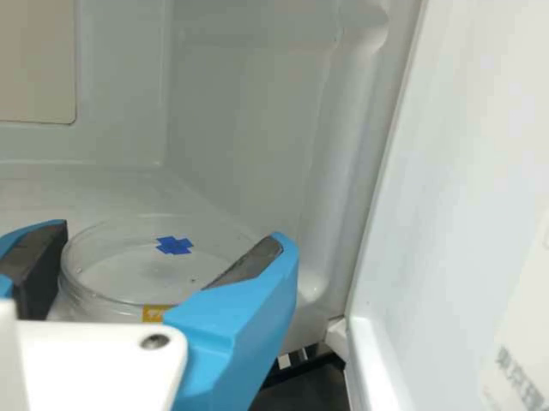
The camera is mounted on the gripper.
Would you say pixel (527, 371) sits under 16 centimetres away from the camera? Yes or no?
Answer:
Yes
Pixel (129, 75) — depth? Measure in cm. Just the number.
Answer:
37.1
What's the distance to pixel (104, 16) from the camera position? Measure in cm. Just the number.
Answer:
34.6
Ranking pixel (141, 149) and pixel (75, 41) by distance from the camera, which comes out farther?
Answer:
pixel (141, 149)
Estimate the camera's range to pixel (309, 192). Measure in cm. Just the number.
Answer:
21.4
